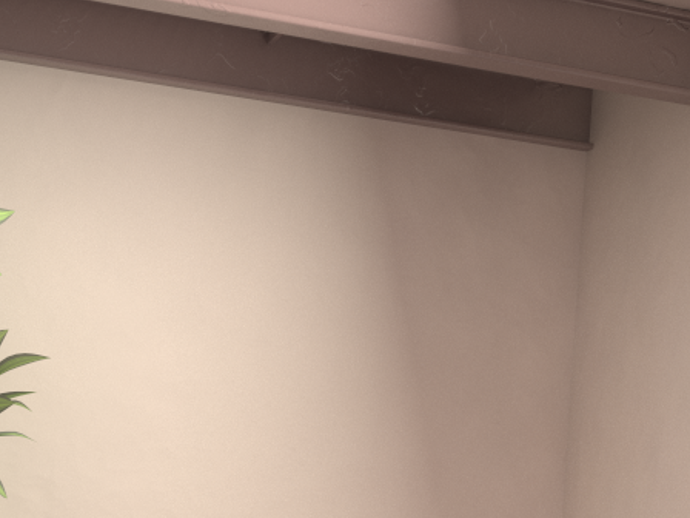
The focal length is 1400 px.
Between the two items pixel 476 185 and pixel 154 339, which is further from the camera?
pixel 476 185

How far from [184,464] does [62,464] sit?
326mm

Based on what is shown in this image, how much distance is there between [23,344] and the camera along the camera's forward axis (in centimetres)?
378

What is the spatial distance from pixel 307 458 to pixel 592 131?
132cm

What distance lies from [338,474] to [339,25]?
1.30 meters

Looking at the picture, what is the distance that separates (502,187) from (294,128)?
0.65 metres

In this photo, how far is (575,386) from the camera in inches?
167

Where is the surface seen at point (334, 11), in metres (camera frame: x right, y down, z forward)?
(-0.02, -0.55, 3.39)

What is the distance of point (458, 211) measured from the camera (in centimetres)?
420

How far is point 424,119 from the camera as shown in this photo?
415 centimetres

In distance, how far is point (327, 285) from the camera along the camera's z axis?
405 centimetres

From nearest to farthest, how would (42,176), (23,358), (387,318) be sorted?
1. (23,358)
2. (42,176)
3. (387,318)

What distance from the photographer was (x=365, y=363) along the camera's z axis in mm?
4067

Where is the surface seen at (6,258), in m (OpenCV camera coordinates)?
(-0.88, 0.01, 3.80)

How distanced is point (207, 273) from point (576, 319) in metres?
1.14

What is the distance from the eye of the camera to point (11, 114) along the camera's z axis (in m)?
3.84

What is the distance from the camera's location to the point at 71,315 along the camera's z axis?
3829mm

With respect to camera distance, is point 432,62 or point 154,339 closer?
point 154,339

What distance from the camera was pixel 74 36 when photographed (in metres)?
3.90

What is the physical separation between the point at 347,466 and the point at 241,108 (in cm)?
103

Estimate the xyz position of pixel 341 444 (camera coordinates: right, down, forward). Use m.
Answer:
(-0.01, 0.53, 4.02)

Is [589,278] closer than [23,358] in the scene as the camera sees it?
No

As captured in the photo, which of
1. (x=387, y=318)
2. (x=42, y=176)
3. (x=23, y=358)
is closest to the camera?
(x=23, y=358)
